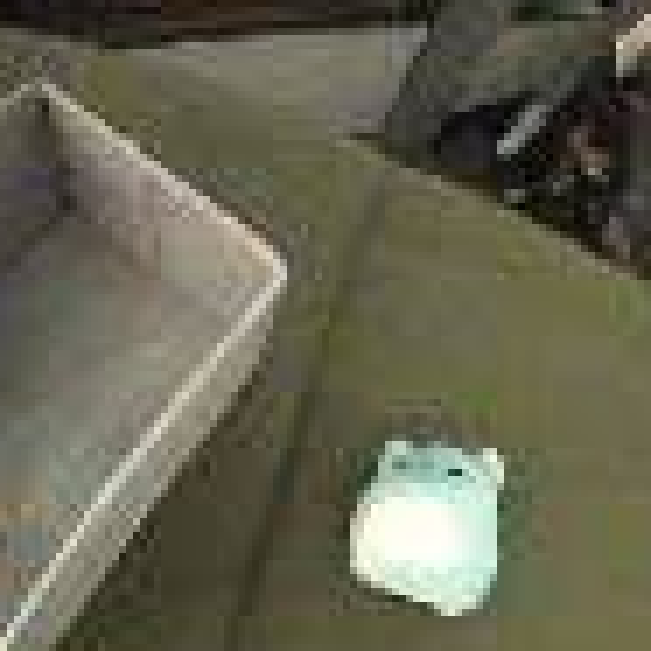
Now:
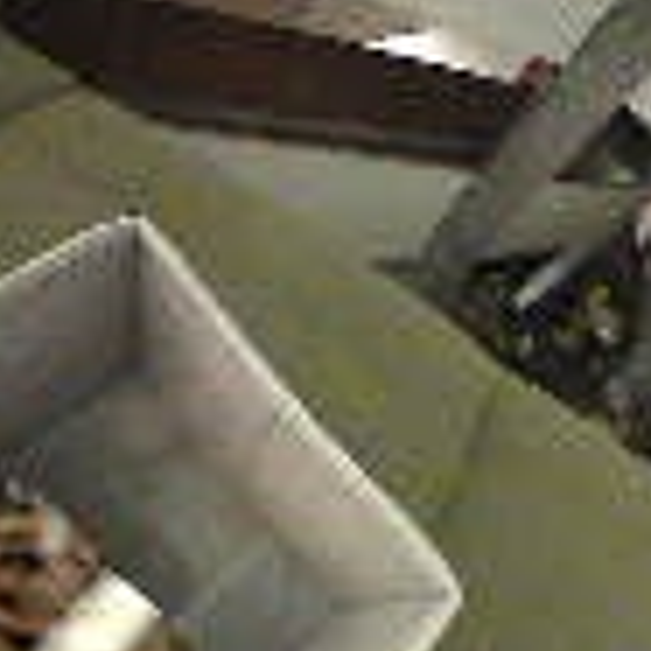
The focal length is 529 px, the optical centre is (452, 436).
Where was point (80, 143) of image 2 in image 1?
[0, 53]
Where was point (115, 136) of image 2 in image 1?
[39, 49]
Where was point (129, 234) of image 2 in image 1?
[34, 95]
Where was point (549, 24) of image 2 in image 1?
out of view
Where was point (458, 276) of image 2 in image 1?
[430, 132]
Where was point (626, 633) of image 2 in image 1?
[542, 374]
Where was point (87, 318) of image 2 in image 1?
[26, 158]
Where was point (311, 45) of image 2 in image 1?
out of view
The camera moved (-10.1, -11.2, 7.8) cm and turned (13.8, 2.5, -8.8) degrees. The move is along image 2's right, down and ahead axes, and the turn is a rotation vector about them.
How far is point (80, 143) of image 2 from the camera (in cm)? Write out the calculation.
In image 1: (0, 53)
Lens distortion: too large to triangulate
Depth by eye ≈ 39.3 cm
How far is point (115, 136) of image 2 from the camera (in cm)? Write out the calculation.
In image 1: (39, 49)
Lens distortion: too large to triangulate
Depth by eye ≈ 41.4 cm
